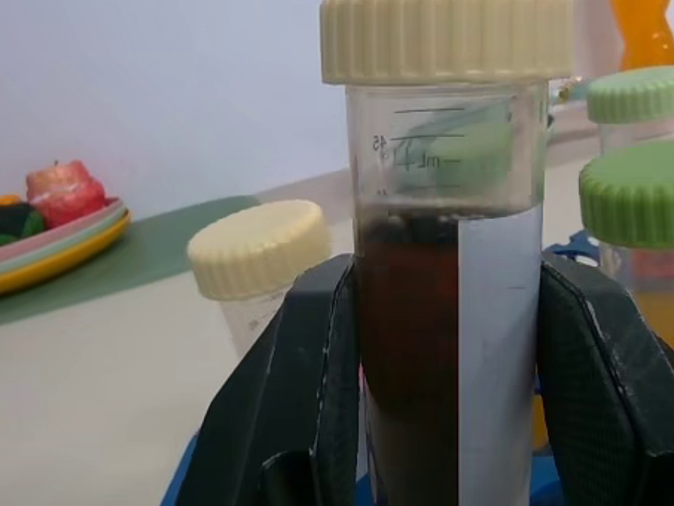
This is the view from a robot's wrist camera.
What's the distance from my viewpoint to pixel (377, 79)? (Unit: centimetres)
Approx. 7.7 cm

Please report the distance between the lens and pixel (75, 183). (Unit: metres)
Approx. 0.606 m

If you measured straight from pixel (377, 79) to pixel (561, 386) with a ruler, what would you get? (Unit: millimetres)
Approx. 49 mm

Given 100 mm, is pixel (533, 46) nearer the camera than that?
Yep

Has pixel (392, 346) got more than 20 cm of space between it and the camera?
Nope

